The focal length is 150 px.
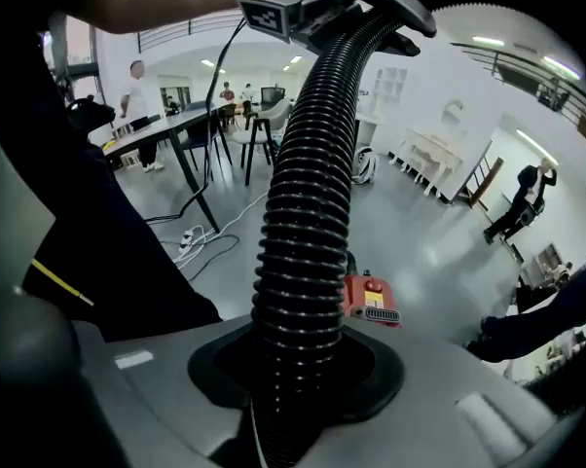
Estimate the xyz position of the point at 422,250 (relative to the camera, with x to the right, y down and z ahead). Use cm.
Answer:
(119.6, 14.3, 108.4)

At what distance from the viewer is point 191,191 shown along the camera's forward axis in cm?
136.0

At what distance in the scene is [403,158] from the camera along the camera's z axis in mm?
2214

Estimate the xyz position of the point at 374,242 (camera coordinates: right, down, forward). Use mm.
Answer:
(658, 68, 1100)

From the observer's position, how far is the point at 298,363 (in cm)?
5.8

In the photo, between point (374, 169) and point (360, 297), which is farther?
point (374, 169)

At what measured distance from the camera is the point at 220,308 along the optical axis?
0.712m

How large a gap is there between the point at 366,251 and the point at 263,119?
1385mm

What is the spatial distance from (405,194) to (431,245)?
0.894m

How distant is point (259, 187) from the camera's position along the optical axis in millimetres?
1450

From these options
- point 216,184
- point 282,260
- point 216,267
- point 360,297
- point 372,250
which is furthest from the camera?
point 216,184

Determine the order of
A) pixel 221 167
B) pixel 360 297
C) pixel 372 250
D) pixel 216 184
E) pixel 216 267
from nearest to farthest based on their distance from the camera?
1. pixel 360 297
2. pixel 216 267
3. pixel 372 250
4. pixel 216 184
5. pixel 221 167

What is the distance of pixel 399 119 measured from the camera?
2075mm

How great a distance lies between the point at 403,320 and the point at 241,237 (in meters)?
1.213

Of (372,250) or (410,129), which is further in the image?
(410,129)

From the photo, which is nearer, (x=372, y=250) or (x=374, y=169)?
(x=372, y=250)

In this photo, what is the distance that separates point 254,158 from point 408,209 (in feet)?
6.888

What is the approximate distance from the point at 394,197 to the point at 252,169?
5.884 feet

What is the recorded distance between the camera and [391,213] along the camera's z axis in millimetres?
1378

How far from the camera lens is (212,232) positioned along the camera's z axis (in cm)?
102.8

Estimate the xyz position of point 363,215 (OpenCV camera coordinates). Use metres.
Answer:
(0.666, -0.178, 1.306)

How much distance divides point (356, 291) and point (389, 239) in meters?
0.980

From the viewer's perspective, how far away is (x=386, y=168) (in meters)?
2.187
